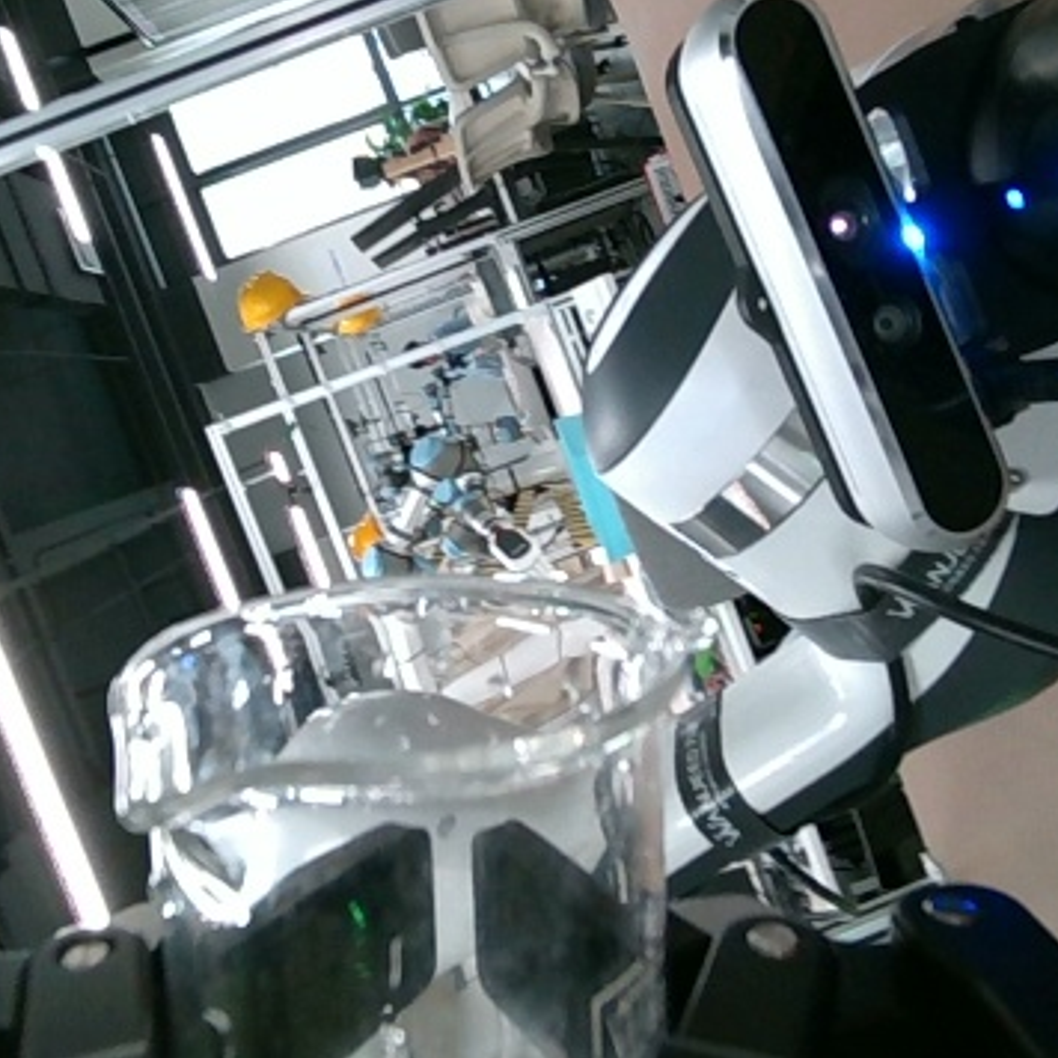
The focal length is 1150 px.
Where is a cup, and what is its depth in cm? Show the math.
Location: (390, 783)
Endpoints: (153, 846), (661, 846)
Apparent span = 661 - 153 = 508 px
Real span ≈ 5.0 cm
Distance from the camera = focal length · real span / apparent span = 1150 · 5.0 / 508 = 11.3 cm
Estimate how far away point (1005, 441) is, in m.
0.287
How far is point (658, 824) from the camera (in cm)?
12.0
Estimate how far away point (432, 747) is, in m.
0.109
